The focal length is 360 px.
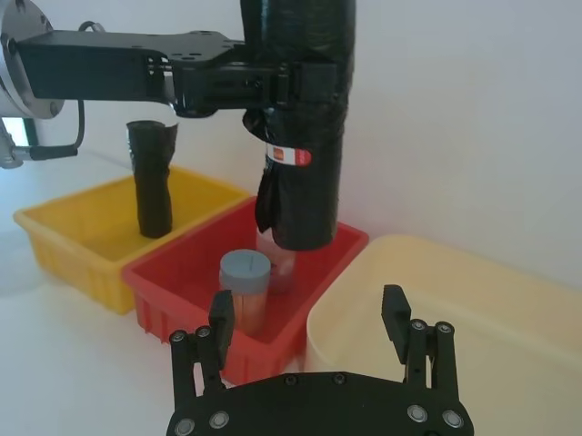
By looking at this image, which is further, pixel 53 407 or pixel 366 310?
pixel 366 310

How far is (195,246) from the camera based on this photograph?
1.372 ft

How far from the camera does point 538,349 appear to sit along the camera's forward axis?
1.255 ft

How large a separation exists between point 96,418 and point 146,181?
26.0 cm

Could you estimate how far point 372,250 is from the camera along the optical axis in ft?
1.41

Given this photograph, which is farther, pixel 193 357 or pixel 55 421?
pixel 55 421

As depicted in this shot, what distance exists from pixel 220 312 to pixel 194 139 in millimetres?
506

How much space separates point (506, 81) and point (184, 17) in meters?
0.45

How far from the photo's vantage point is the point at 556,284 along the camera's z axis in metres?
0.39

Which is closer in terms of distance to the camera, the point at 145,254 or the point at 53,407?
the point at 53,407

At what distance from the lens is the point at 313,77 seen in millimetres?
178

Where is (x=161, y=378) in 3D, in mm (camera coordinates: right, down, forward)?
(-118, 145, 319)

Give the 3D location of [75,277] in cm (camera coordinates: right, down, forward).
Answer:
(-23.8, 6.5, 38.8)

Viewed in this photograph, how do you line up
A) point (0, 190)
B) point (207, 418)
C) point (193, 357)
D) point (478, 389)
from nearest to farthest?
point (207, 418) < point (193, 357) < point (478, 389) < point (0, 190)

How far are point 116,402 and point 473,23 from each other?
49.3 centimetres

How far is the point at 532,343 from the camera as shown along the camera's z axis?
0.39 meters

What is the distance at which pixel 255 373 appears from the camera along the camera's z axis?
0.29m

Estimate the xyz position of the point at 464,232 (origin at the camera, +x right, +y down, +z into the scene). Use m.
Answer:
(0.220, 0.018, 0.456)

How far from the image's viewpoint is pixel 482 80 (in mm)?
381

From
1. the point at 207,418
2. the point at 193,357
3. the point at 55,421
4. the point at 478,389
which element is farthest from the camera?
the point at 478,389

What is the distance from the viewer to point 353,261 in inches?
15.09

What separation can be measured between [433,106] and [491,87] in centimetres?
6.2

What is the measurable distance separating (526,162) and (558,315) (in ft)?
0.57
